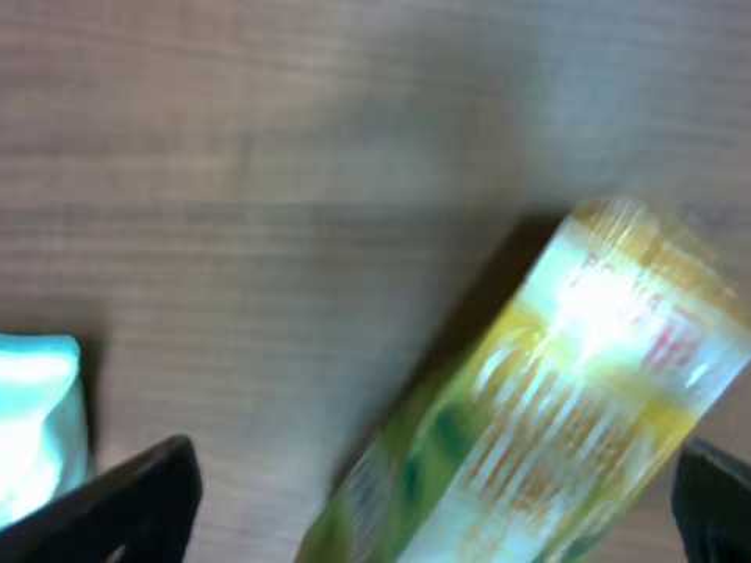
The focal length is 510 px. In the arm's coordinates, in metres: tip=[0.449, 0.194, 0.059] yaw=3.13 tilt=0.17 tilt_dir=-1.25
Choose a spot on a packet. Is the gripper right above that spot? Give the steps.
Packet: at (589, 335)
Spot straight below the gripper: (445, 338)
Gap right in the picture ~ 0.032 m
Gap up in the picture ~ 0.017 m
Picture right, in the arm's axes = (cos(yaw), sin(yaw)) = (cos(3.13), sin(3.13)) = (-1.000, 0.012)
Picture up, in the arm's axes = (-sin(yaw), cos(yaw)) = (-0.012, -1.000)
Move = gap right * picture right + gap up * picture up = 0.032 * (-1.000, 0.012) + 0.017 * (-0.012, -1.000) = (-0.032, -0.017) m
Goal = tip + move = (0.449, 0.194) + (-0.032, -0.017) = (0.417, 0.177) m
Distance to move = sqrt((-0.032)**2 + (-0.017)**2) = 0.036 m
Lined up (within 0.02 m)? 0.036 >= 0.02, so no
